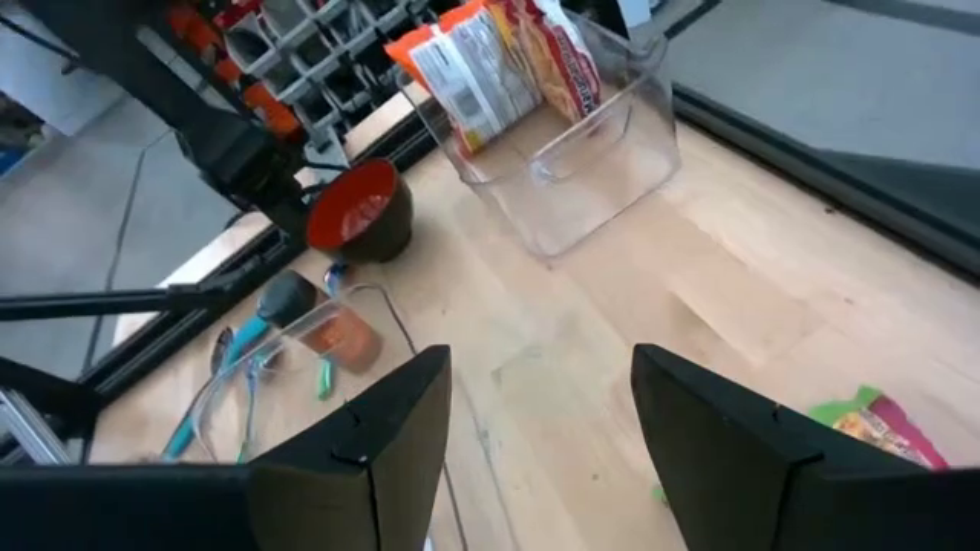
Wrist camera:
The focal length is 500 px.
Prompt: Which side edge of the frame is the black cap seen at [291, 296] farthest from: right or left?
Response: Right.

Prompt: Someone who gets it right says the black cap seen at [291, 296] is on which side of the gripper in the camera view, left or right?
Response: Left.

